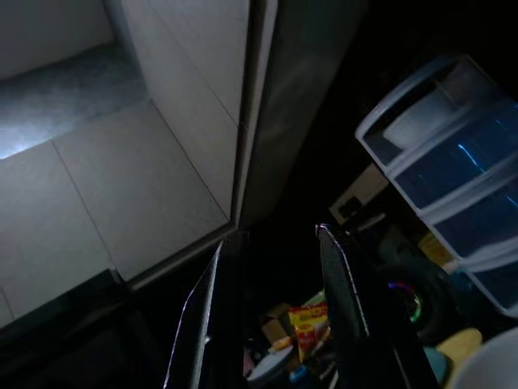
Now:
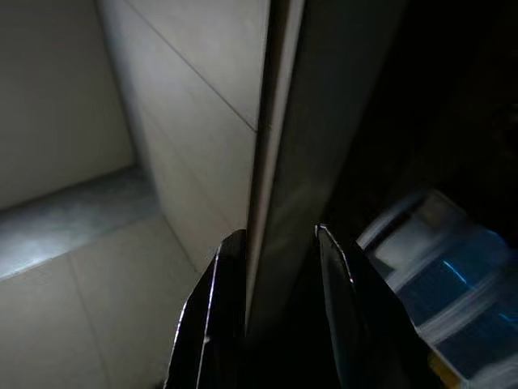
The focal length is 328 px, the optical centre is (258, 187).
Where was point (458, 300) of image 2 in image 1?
[469, 181]
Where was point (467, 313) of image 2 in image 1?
[476, 194]
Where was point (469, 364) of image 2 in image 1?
[466, 243]
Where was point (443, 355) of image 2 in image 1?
[441, 235]
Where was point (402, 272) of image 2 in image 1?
[411, 154]
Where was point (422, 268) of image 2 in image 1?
[434, 149]
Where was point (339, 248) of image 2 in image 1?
on the gripper
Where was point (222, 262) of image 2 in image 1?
on the gripper
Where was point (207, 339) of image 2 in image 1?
on the gripper
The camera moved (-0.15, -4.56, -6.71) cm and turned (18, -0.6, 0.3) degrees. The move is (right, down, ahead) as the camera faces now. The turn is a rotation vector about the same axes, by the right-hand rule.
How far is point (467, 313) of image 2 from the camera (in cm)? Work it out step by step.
Same point in image 1: (476, 194)
Lens distortion: small
Corrected for the turn = (476, 194) rotated by (-18, 0.6, -0.3) degrees = (494, 301)
Shift in x = 494 − 467 = 27 px
Pixels from centre = 494 − 258 = 236 px
Depth = (focal length × move right − pixels from centre × move ahead) / shift = (328 × (-0.15) − 236 × (-6.71)) / 27 = (-49.2 − (-1583.56)) / 27 = 1534.36 / 27 = 56.8 cm
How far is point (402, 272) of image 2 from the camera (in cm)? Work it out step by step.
Same point in image 1: (411, 154)
Lens distortion: small
Corrected for the turn = (411, 154) rotated by (-18, 0.6, -0.3) degrees = (418, 257)
Shift in x = 418 − 402 = 16 px
Pixels from centre = 418 − 258 = 160 px
Depth = (focal length × move right − pixels from centre × move ahead) / shift = (328 × (-0.15) − 160 × (-6.71)) / 16 = (-49.2 − (-1073.6)) / 16 = 1024.4 / 16 = 64.0 cm
